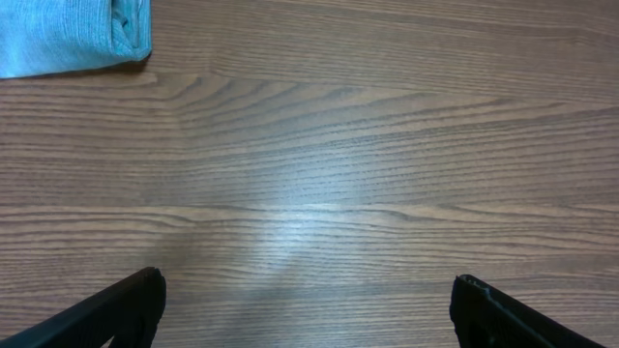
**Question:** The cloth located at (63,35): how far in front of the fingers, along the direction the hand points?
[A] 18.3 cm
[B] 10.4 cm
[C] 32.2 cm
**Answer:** A

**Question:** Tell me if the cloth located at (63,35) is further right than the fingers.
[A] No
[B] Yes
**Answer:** A

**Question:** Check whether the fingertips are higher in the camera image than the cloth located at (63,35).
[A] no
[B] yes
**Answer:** A

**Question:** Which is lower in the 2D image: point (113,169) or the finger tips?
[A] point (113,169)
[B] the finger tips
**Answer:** B

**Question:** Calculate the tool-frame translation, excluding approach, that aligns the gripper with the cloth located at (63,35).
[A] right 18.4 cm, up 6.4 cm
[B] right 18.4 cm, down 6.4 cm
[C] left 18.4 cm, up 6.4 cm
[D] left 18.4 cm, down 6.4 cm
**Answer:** C

